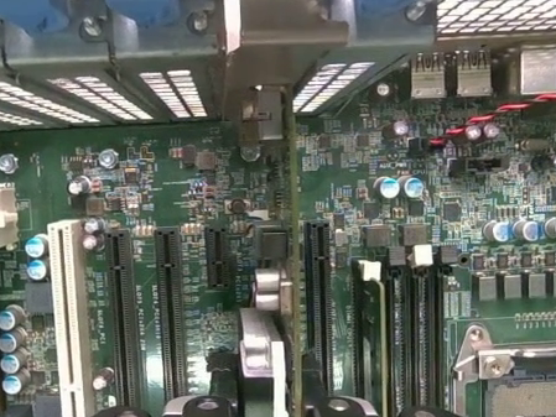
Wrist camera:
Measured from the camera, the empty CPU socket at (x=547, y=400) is 22 cm away.
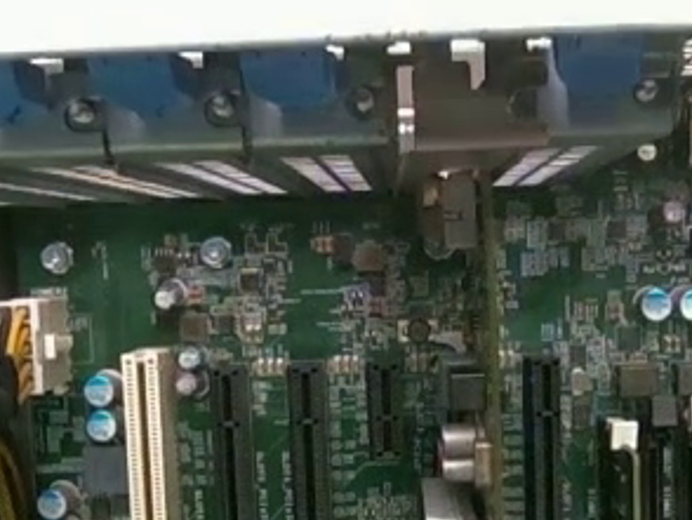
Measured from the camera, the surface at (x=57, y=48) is 10 cm away.
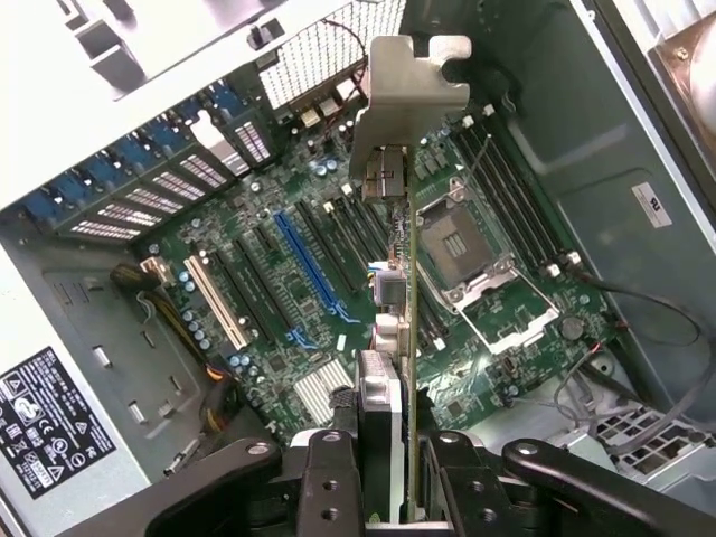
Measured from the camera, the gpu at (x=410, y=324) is 14 cm away.
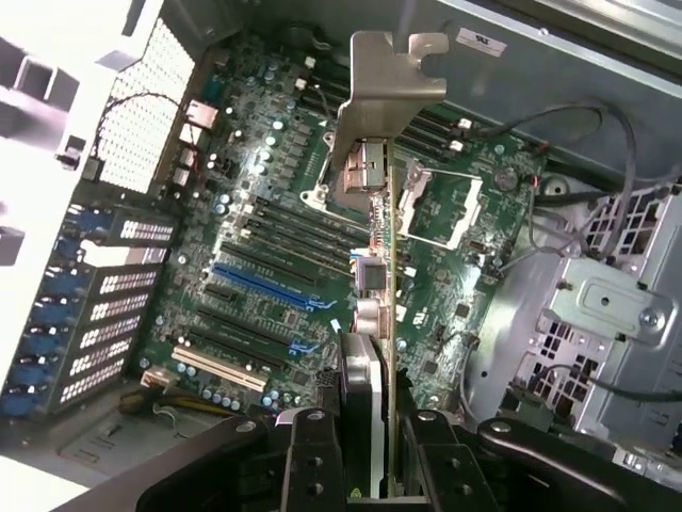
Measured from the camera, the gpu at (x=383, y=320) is 14 cm away.
